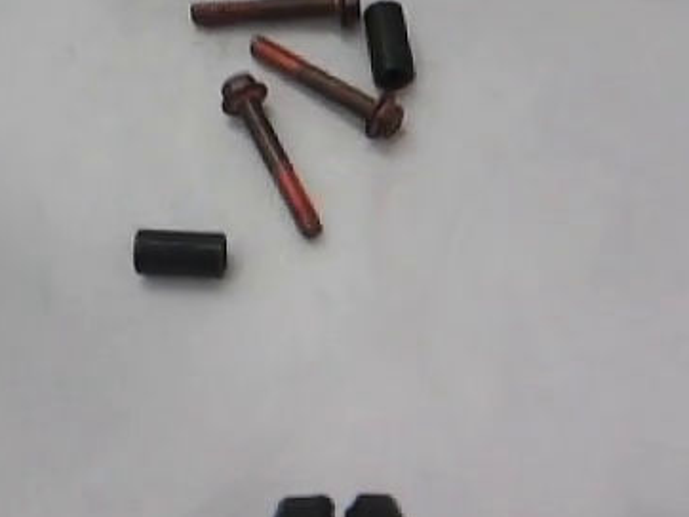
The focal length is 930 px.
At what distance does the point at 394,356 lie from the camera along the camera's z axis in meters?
0.356

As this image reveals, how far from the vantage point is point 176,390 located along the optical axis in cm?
34.9

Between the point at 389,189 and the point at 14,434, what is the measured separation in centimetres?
17.4

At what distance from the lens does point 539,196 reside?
38.4 centimetres

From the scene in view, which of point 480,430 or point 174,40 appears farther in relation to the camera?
point 174,40

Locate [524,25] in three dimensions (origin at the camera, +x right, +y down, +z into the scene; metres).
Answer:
(0.080, -0.104, 0.417)

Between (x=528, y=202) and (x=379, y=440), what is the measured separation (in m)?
0.117

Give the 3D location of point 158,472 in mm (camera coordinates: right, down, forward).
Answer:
(-68, 78, 336)

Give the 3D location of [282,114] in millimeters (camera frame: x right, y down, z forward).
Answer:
(-27, -62, 397)

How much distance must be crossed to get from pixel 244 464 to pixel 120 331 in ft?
0.235

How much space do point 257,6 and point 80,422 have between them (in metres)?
0.193

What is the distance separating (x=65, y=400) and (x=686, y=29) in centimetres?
30.7

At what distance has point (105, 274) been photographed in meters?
0.367

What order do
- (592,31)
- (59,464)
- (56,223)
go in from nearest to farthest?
(59,464), (56,223), (592,31)

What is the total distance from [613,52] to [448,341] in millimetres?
155

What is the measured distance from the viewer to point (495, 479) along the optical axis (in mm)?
338

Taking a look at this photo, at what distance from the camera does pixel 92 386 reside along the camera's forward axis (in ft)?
1.144

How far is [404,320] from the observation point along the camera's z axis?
0.362 meters

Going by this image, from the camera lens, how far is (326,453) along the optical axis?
34.0 centimetres

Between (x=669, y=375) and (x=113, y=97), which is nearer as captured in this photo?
(x=669, y=375)

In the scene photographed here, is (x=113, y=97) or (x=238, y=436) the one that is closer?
(x=238, y=436)

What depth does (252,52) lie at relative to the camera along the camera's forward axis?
40.5 centimetres

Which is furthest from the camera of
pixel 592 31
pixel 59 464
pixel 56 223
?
pixel 592 31
